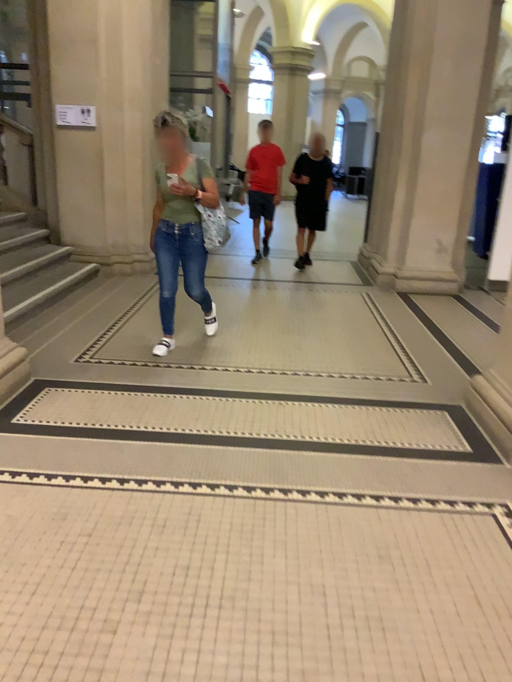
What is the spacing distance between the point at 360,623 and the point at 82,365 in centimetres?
263

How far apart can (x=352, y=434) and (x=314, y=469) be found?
17.8 inches

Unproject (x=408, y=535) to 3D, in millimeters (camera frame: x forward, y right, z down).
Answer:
(2238, 605, 799)

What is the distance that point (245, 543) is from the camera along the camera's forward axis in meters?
2.13

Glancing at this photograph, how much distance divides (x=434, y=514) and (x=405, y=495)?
0.51ft

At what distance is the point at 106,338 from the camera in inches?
172

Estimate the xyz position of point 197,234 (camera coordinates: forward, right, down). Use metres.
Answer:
(4.06, -0.41, -0.71)

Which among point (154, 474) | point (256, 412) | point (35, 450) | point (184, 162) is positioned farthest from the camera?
point (184, 162)

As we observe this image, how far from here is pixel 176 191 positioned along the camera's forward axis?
3975mm

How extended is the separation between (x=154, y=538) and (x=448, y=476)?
4.59 ft

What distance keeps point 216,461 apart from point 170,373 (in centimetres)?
119

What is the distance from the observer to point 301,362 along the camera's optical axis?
4.10 m

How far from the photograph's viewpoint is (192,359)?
4.03 meters

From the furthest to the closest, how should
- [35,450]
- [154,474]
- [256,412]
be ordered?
[256,412] > [35,450] > [154,474]

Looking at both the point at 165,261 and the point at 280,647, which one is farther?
the point at 165,261

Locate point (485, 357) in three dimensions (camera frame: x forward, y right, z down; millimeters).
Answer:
(4422, 1799, 183)

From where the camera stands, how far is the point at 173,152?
4.00 metres

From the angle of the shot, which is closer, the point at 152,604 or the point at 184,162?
the point at 152,604

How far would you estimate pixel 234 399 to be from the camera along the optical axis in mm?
3426

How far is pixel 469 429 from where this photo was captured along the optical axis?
315cm

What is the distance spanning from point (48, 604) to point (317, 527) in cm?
101

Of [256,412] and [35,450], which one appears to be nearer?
[35,450]

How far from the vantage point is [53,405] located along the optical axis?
10.6 ft
